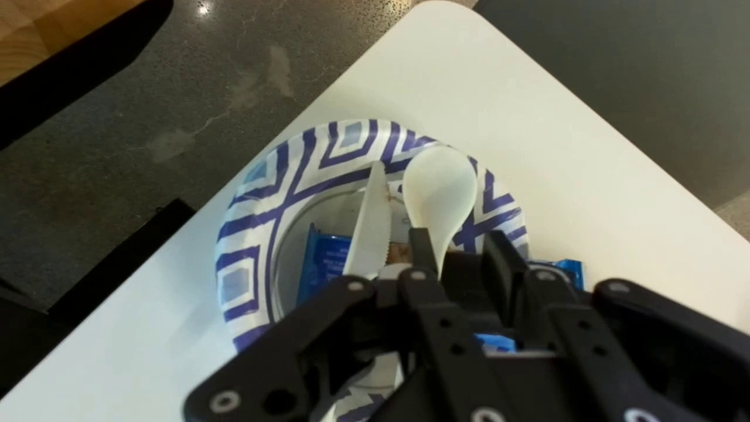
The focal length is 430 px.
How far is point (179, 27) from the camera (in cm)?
105.7
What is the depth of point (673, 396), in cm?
10.1
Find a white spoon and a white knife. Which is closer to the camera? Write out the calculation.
White spoon: pixel (438, 185), depth ≈ 21.1 cm
White knife: pixel (371, 239), depth ≈ 18.1 cm
Compare the depths: 18.1 < 21.1
Closer to the camera: white knife
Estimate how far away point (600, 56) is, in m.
0.504
